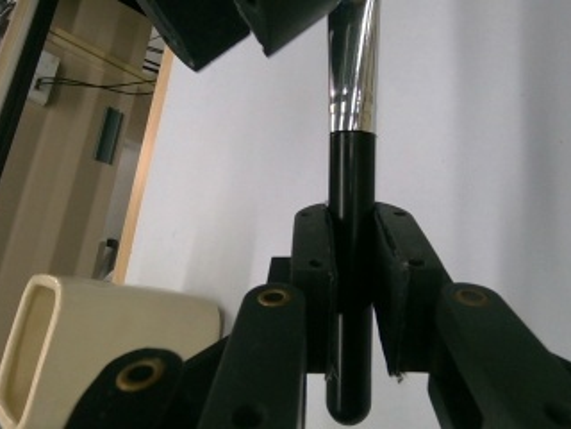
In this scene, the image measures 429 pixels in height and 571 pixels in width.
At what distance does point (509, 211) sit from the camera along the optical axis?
15.6 centimetres

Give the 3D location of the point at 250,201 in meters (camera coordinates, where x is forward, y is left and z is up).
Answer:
(0.295, 0.026, 0.010)

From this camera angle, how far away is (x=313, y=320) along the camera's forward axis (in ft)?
0.251

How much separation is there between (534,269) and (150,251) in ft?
1.139

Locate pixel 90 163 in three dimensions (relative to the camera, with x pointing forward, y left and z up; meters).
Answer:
(1.450, 0.707, 0.185)

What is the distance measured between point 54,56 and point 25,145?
33.9 centimetres

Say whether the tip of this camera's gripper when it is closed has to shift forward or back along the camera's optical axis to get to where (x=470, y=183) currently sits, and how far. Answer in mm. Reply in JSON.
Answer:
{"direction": "forward", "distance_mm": 59}

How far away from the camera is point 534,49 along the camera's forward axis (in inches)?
6.43

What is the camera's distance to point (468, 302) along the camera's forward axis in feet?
0.220

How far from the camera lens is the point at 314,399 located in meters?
0.208

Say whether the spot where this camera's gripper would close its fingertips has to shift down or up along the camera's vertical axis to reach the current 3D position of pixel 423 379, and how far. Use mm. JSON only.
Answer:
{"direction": "down", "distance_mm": 65}

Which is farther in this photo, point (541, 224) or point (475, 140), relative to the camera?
point (475, 140)

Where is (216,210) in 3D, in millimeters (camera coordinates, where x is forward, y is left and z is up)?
(328, 57, 4)

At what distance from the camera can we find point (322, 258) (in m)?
0.079

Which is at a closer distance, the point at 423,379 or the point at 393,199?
the point at 423,379

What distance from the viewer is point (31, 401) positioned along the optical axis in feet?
0.645

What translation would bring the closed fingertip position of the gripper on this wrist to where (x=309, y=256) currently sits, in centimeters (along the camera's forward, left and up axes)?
(-3.3, 1.2, -0.1)

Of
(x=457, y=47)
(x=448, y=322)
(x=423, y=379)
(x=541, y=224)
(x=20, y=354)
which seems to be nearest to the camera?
(x=448, y=322)

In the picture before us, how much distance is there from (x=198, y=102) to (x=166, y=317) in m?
0.240

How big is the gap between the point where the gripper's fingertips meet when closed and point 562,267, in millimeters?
91

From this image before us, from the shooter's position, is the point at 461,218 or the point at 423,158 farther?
the point at 423,158

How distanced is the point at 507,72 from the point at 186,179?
11.51 inches

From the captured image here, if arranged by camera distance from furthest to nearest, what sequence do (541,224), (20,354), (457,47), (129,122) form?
(129,122) > (20,354) > (457,47) > (541,224)

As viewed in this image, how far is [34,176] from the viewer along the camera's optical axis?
1315 millimetres

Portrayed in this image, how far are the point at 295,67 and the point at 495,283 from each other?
8.40 inches

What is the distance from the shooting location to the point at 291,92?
290mm
